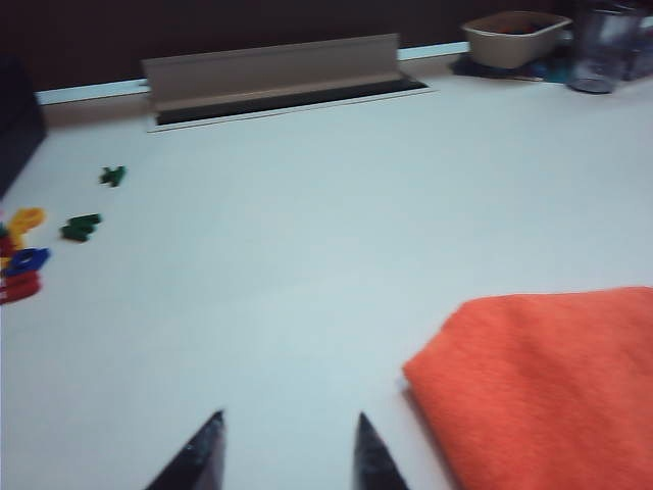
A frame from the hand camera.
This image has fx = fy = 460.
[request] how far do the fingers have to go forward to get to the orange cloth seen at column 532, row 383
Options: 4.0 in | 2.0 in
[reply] 4.0 in
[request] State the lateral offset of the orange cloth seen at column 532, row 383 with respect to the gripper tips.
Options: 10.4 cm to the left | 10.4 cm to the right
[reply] 10.4 cm to the right
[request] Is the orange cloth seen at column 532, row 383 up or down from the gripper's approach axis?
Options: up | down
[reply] down
